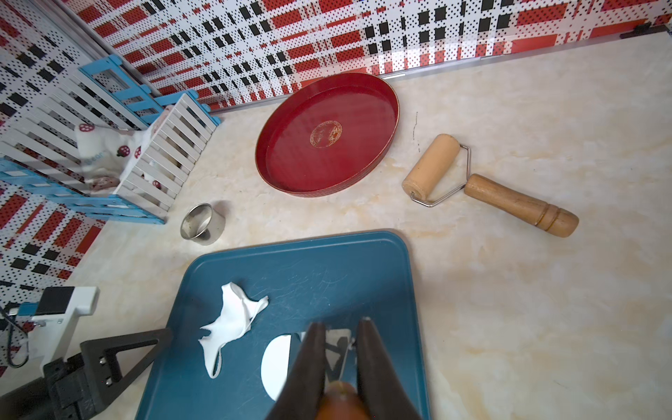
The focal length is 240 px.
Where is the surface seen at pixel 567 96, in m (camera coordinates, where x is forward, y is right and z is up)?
(0.356, 0.349, 0.156)

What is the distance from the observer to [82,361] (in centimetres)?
25.2

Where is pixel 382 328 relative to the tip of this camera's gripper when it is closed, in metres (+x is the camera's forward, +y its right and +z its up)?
(0.183, 0.052, -0.085)

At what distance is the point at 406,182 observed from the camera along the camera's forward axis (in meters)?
0.333

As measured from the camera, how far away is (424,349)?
261 millimetres

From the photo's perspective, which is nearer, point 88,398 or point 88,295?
point 88,398

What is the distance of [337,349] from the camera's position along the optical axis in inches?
3.14

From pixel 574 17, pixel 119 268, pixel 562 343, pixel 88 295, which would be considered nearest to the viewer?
pixel 562 343

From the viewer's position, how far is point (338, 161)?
1.435 feet

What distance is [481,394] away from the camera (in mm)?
229

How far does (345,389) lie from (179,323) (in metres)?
0.422

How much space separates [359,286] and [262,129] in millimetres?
387

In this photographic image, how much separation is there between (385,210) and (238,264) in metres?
0.257

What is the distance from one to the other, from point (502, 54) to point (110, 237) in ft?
3.085

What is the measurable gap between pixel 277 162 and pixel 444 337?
0.406 meters

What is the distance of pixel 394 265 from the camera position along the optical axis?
12.19 inches

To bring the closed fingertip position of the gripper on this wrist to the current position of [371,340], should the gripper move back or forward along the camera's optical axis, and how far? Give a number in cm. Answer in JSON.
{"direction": "back", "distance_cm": 2.3}

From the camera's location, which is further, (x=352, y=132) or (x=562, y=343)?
(x=352, y=132)

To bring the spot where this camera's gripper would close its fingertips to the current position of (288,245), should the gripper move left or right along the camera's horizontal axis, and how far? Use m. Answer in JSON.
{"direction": "left", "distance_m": 0.080}

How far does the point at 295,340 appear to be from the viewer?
11.87 inches

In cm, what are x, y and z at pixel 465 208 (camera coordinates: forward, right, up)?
(32.2, 17.5, -0.2)

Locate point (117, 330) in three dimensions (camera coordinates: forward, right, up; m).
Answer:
(0.413, -0.390, -0.205)

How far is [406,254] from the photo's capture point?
30.5 cm

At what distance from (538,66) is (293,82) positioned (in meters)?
0.529

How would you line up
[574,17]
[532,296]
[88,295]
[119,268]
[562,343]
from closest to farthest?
[562,343] < [532,296] < [88,295] < [574,17] < [119,268]

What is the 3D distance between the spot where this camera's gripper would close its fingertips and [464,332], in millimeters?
227

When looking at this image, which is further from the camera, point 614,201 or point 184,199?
point 184,199
